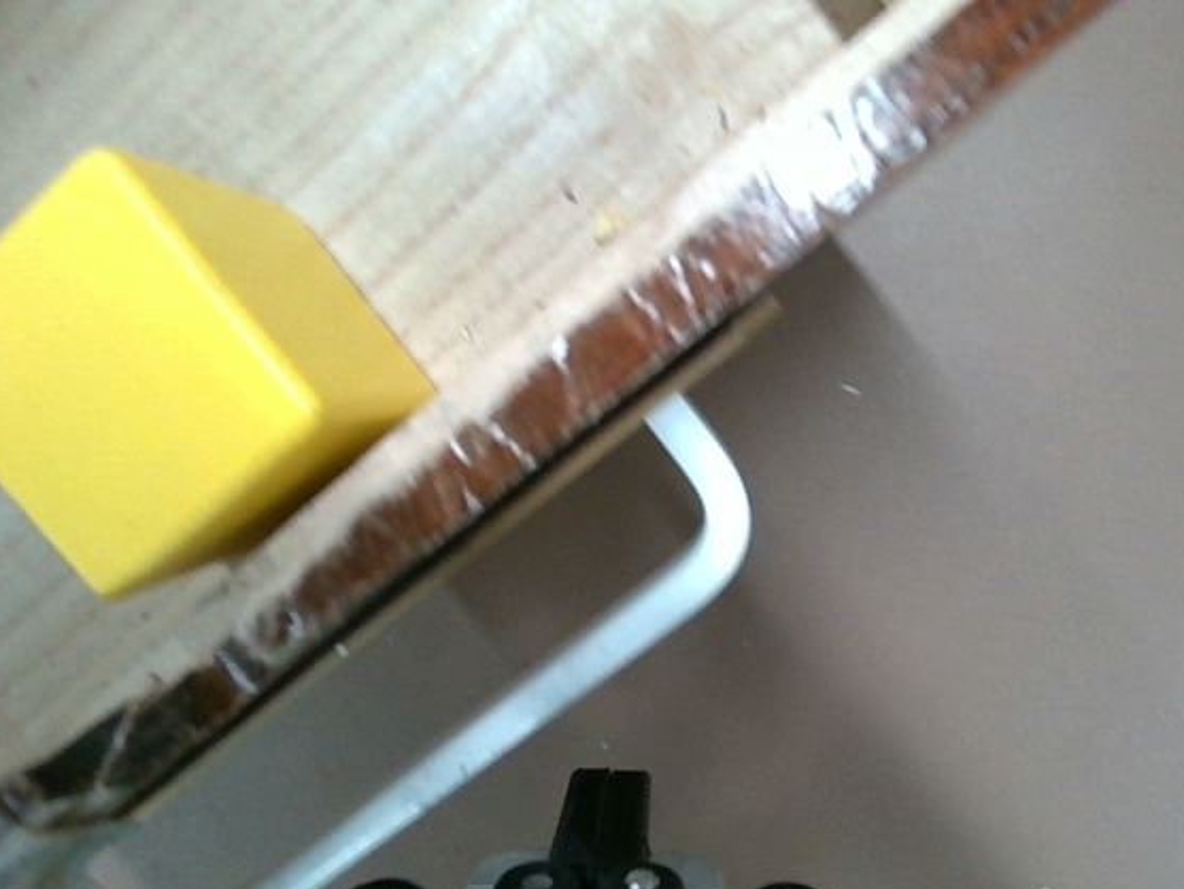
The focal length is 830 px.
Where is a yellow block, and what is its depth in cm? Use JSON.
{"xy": [183, 366], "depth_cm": 11.9}
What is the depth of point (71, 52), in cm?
16.3
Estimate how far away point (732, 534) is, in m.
0.14
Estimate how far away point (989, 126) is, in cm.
25.3
